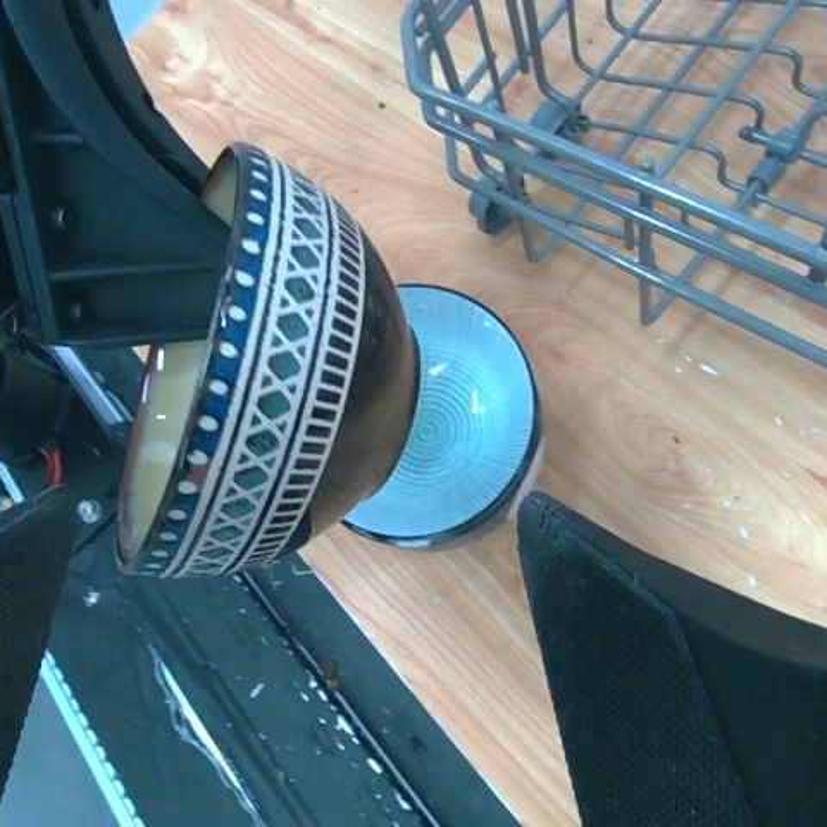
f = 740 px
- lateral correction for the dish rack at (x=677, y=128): right
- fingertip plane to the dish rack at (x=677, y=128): 30 centimetres
